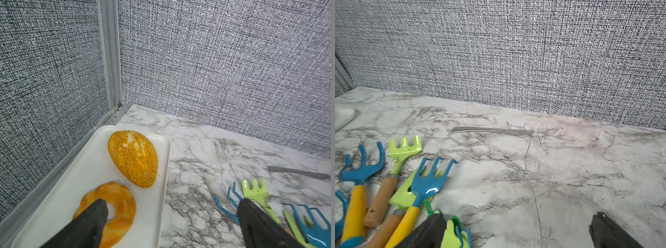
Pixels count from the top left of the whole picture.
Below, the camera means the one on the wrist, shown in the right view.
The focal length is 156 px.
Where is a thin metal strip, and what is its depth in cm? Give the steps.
Location: (494, 130)
Endpoints: (452, 129), (532, 133)
Size in pixels = sqrt((532 - 452)^2 + (133 - 129)^2) = 80 px
True size ≈ 23.0 cm
Distance = focal length * true size / size in pixels = 156 * 23.0 / 80 = 44.9 cm
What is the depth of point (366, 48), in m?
0.565
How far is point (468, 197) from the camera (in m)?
0.305
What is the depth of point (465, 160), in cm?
36.9
